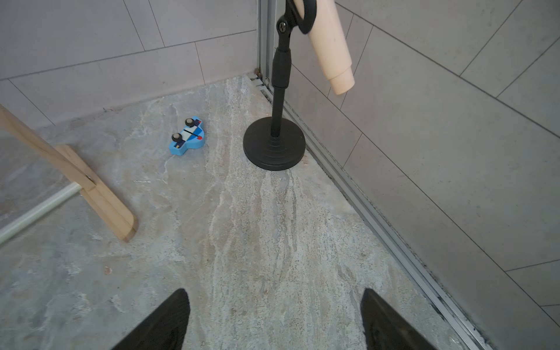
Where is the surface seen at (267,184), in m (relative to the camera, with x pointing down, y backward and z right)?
(-0.002, -0.327, -0.006)

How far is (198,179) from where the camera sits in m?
0.33

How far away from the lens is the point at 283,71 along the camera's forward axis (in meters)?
0.24

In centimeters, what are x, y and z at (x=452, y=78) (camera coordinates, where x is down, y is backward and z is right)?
(-10.1, -19.8, 18.4)

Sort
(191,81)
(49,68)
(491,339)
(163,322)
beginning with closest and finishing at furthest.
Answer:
1. (163,322)
2. (491,339)
3. (49,68)
4. (191,81)

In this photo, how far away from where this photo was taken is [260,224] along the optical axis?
292mm

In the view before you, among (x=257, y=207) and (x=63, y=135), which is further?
(x=63, y=135)

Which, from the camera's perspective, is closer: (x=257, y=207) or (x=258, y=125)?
(x=257, y=207)

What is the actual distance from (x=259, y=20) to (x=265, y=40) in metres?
0.04

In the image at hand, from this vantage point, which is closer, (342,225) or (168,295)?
(168,295)

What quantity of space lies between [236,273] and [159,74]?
0.42 metres

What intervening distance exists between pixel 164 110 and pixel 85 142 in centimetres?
14.6

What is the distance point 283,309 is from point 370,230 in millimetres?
164

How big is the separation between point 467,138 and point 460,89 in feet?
0.16

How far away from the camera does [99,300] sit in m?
0.23

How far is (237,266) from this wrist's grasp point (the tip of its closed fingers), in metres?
0.18

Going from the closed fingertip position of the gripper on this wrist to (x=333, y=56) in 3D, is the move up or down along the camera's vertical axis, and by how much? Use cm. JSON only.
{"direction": "up", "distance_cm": 17.4}

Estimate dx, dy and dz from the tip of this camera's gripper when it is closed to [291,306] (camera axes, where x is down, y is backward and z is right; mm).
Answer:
(88, -146, 25)

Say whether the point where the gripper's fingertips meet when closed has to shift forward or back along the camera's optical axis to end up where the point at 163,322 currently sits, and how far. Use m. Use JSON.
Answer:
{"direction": "back", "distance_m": 0.023}

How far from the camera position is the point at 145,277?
248 millimetres

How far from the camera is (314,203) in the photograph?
313 millimetres

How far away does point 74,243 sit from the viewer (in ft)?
0.87

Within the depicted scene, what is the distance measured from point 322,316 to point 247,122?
331 mm

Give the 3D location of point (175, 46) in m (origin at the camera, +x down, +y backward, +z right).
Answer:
(-0.268, -0.403, -0.196)

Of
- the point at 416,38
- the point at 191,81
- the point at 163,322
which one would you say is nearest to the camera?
the point at 163,322

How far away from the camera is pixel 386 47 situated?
0.24 meters

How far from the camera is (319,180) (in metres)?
0.34
